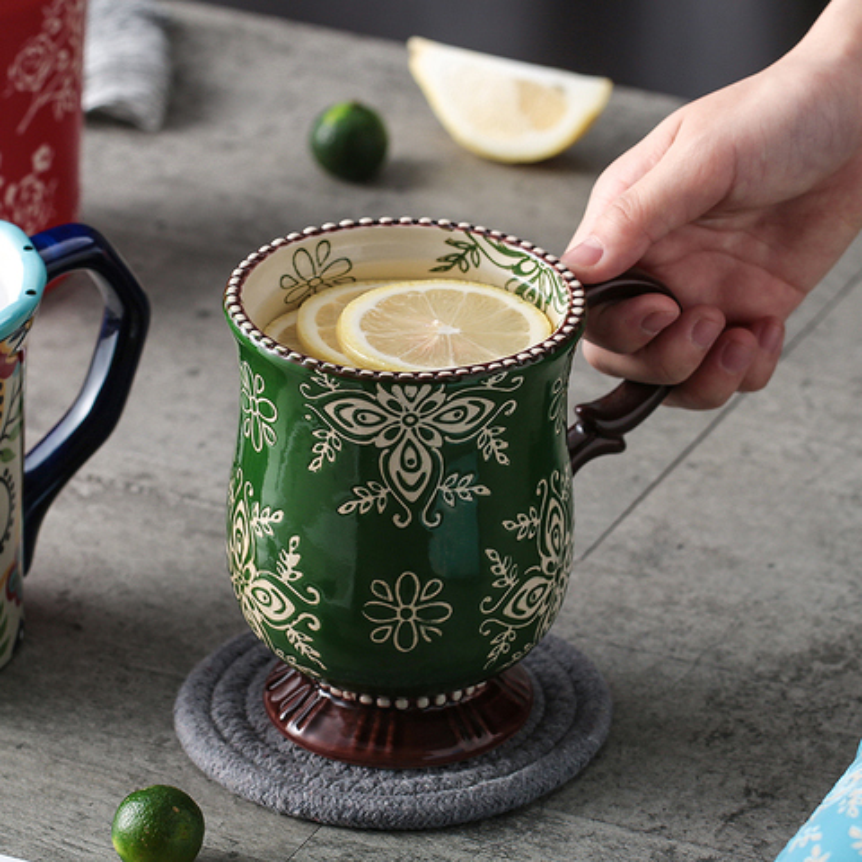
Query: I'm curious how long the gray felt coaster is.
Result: approximately 10.1 cm
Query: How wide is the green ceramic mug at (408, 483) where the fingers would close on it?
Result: approximately 7.6 cm
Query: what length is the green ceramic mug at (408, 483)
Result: approximately 12.4 cm
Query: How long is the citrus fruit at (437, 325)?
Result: approximately 4.9 cm
